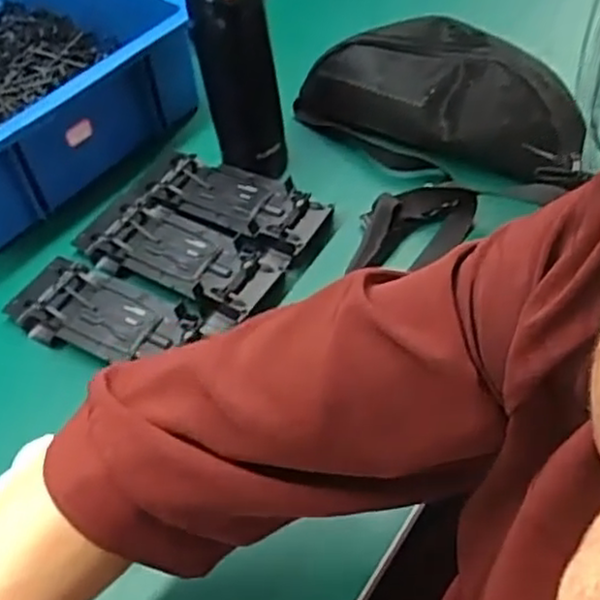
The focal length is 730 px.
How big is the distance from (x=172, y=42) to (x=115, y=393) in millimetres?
436

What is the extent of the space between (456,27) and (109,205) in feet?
1.19

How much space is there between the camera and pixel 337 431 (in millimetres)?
317

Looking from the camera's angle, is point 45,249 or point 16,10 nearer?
point 45,249

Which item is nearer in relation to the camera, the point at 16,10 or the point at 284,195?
the point at 284,195

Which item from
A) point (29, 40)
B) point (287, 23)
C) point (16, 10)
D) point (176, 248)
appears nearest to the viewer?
point (176, 248)

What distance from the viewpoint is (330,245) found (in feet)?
2.10

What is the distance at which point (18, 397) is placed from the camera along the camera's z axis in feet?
2.01

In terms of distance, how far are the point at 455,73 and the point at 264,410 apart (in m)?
0.45

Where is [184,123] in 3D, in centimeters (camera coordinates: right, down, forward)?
(-12.0, -18.3, 76.9)

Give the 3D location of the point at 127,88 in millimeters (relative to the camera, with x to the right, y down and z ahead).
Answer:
(-161, -197, 692)

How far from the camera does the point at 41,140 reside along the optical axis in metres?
0.66

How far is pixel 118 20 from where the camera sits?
0.77 m

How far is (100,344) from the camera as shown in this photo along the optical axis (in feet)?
1.90

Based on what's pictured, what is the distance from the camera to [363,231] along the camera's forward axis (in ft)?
2.11

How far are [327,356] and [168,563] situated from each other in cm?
14.0

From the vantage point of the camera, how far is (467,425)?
0.988ft

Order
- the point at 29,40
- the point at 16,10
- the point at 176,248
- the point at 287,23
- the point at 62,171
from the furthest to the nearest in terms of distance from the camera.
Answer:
1. the point at 287,23
2. the point at 16,10
3. the point at 29,40
4. the point at 62,171
5. the point at 176,248

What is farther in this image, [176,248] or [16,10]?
[16,10]

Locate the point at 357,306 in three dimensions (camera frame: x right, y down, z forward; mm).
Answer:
(25, 3, 318)

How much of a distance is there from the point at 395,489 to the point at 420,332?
9.2 centimetres

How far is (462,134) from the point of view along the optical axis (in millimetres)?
659

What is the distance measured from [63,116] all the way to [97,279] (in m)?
0.15
